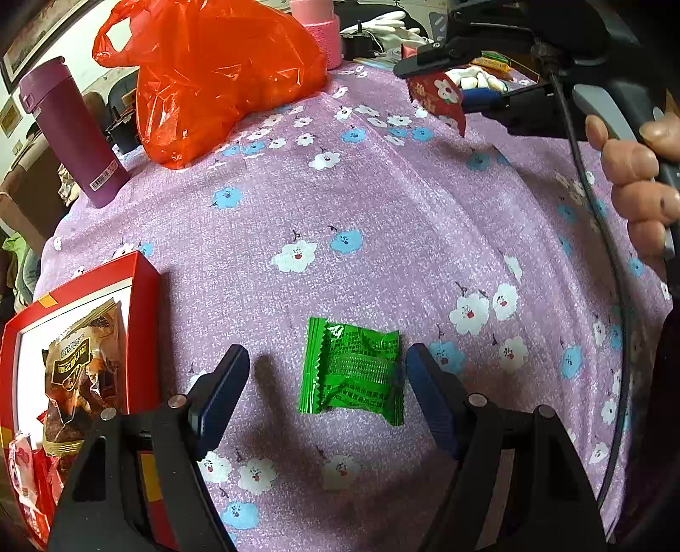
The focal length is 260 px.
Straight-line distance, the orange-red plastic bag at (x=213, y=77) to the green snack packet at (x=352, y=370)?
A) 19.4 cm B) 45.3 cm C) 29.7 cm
C
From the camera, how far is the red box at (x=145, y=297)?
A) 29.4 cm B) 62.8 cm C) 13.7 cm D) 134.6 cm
C
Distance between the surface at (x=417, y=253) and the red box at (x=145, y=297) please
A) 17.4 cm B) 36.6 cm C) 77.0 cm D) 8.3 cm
A
